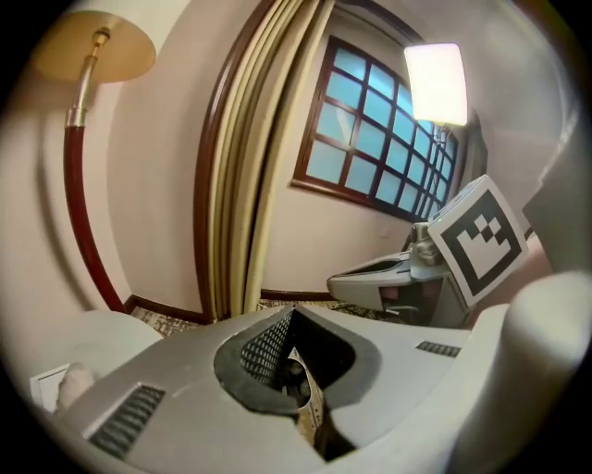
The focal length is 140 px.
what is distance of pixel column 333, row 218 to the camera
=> 925 mm
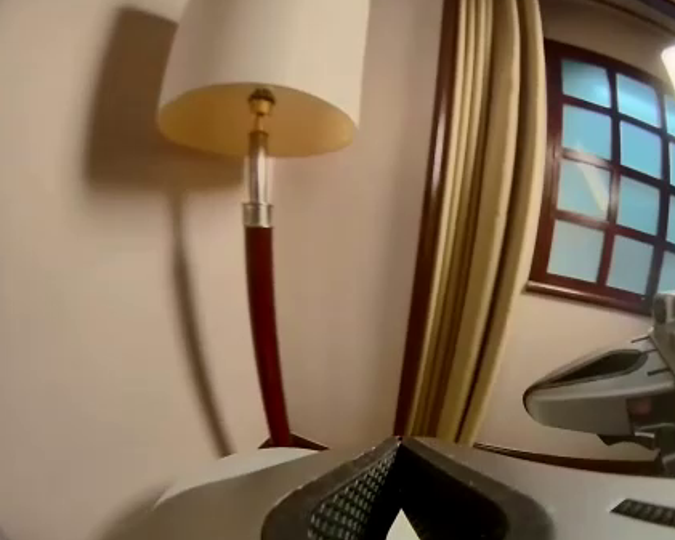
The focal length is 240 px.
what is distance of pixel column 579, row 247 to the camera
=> 658 mm
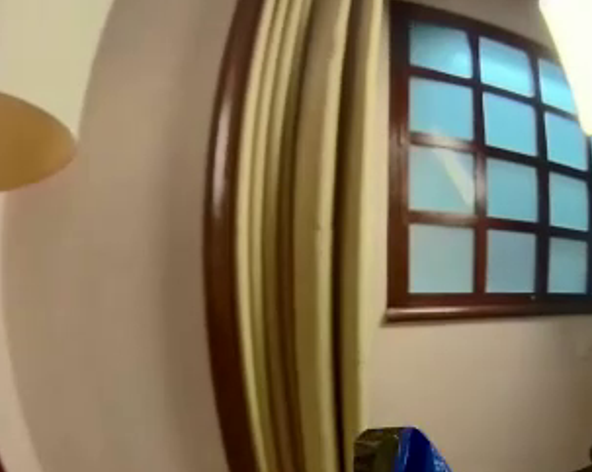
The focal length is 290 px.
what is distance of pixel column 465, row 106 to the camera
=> 919 mm
